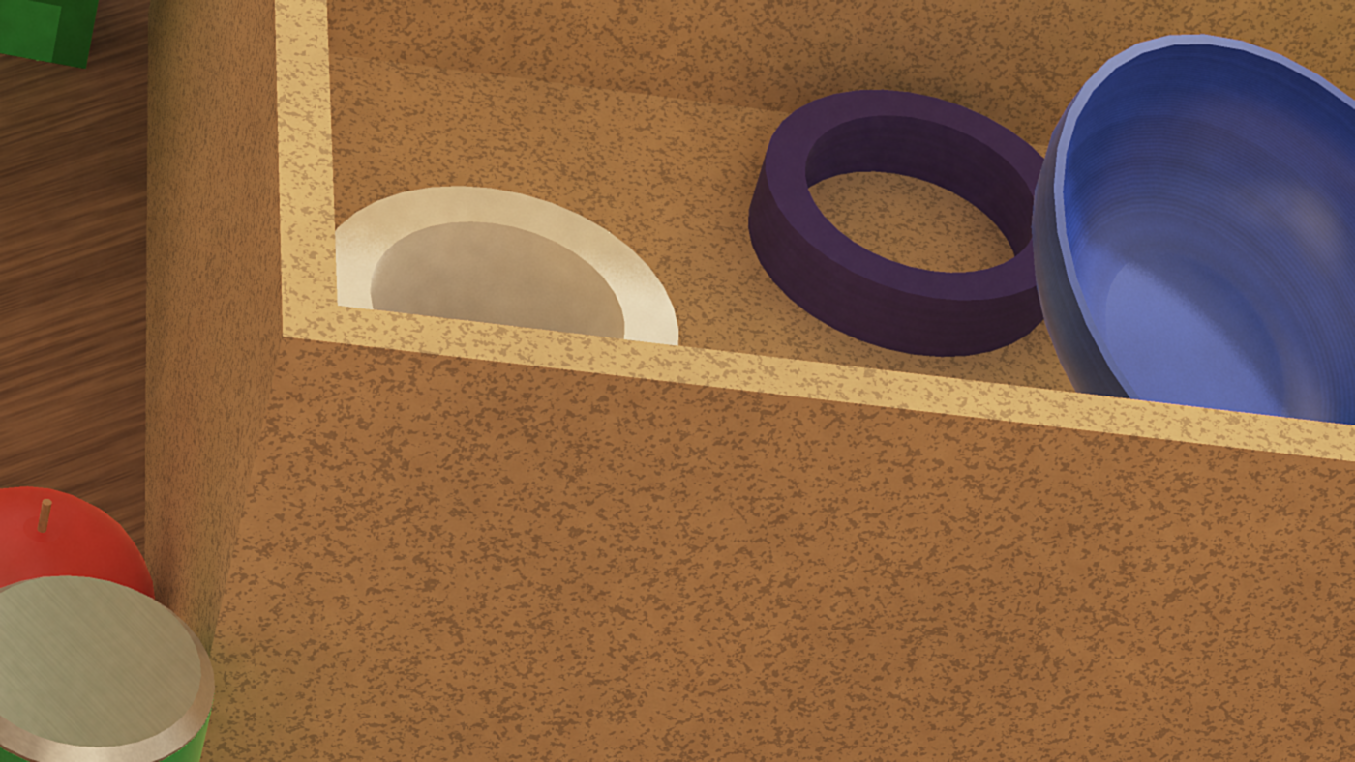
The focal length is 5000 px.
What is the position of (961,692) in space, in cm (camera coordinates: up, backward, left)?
(-7.9, -127.1, -7.2)

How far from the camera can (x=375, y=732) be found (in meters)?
1.26

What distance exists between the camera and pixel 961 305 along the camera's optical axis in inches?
61.03

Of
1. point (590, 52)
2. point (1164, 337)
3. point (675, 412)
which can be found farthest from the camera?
point (590, 52)

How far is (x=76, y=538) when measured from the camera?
133.2 cm

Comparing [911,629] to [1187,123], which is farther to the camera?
[1187,123]

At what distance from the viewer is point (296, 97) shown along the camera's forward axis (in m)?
1.24

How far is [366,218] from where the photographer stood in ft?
4.84

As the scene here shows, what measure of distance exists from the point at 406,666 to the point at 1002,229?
0.42 m

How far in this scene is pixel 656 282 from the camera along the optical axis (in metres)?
1.48

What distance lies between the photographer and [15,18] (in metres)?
1.57

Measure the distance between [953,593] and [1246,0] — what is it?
43.1cm

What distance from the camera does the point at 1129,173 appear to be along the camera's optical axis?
1.42 m

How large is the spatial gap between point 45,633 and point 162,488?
0.18 m

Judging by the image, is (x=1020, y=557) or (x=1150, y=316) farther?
(x=1150, y=316)

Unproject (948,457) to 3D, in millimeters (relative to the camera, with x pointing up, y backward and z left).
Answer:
(-19, -1215, -66)
